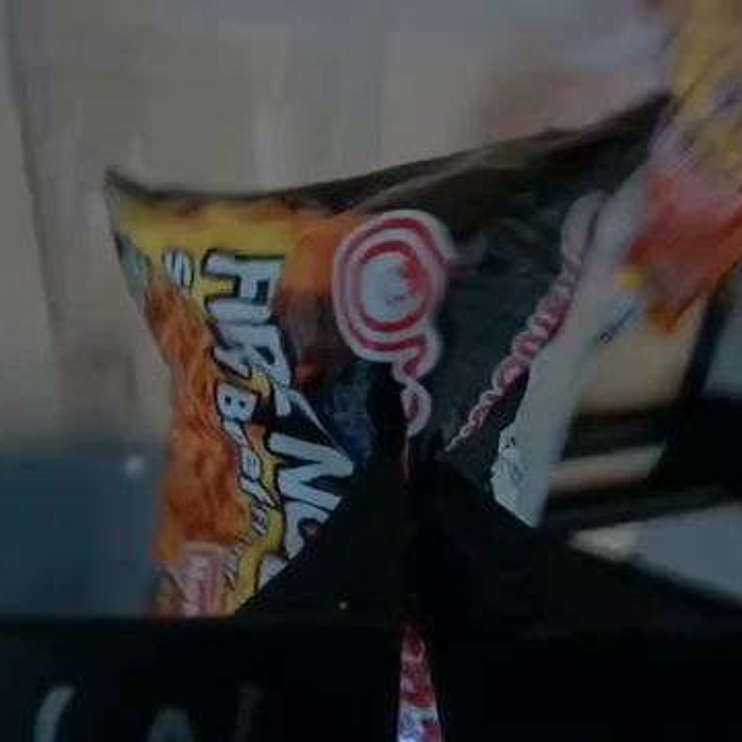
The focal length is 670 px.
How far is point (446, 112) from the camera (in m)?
0.282
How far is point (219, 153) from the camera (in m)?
0.261
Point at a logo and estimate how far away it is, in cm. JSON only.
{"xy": [394, 258], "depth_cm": 10.0}
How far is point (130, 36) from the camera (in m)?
0.234
